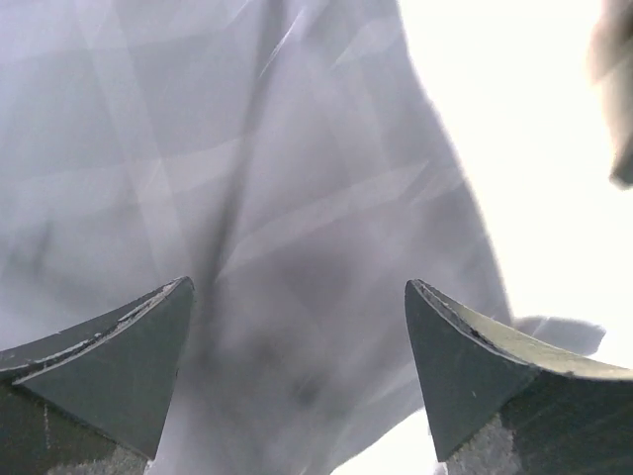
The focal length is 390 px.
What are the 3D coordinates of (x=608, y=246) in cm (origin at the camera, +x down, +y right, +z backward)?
(0.3, 19.3, -25.2)

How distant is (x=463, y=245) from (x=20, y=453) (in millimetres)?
226

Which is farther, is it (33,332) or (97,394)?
(33,332)

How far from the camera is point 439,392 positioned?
10.9 cm

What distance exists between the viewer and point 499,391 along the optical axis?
0.244 ft

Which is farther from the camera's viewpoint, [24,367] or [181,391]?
[181,391]

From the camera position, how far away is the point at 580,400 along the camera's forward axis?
0.171ft

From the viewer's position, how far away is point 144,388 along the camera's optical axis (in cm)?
10.6

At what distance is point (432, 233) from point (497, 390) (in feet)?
0.560

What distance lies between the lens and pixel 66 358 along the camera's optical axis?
0.075 m

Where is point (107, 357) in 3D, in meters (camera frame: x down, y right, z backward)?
(0.026, -0.047, -0.087)

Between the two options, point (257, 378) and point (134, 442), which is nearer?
point (134, 442)

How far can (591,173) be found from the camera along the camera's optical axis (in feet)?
0.826

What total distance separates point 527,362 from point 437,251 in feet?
0.560

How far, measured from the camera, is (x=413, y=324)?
0.453 ft

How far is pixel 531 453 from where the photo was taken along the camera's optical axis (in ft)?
0.218

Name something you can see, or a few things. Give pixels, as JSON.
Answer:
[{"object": "blurred pillowcase", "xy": [248, 198]}]

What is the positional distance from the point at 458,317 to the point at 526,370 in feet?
0.120
